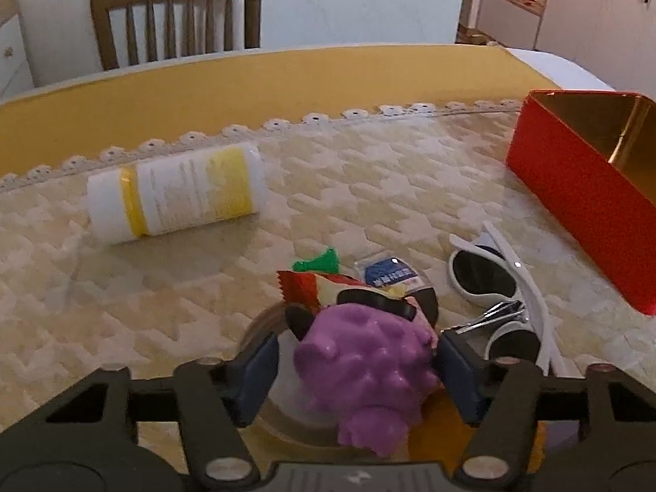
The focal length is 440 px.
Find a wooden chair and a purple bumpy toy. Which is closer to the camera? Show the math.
Wooden chair: at (178, 15), depth ~ 94.1 cm
Purple bumpy toy: at (368, 372), depth ~ 13.6 cm
Depths: 13.6 < 94.1
Closer to the camera: purple bumpy toy
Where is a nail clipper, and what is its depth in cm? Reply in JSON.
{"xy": [491, 317], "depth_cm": 21.9}
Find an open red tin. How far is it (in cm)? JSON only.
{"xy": [638, 197], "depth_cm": 22.7}
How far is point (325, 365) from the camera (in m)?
0.14
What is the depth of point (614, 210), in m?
0.25
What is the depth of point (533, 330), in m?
0.21
